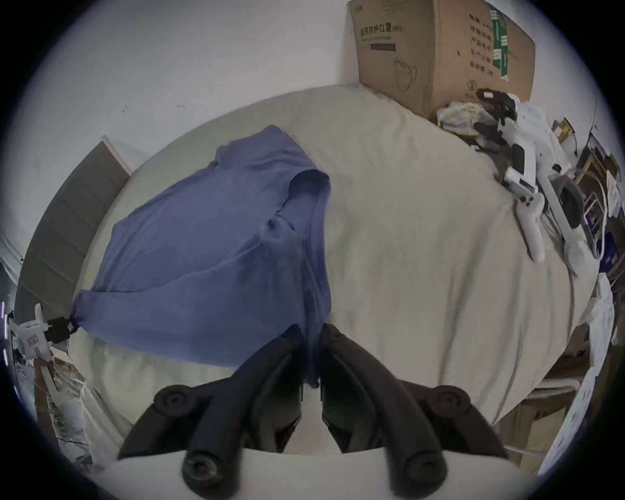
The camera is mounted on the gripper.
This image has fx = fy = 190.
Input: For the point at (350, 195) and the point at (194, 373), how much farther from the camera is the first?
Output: 8.1 cm
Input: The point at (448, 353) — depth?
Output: 12.1 cm
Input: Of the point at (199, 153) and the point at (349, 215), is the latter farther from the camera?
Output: no
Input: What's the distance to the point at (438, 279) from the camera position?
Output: 15.9 cm
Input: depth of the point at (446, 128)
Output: 30.9 cm
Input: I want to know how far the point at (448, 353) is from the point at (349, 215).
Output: 18.4 cm
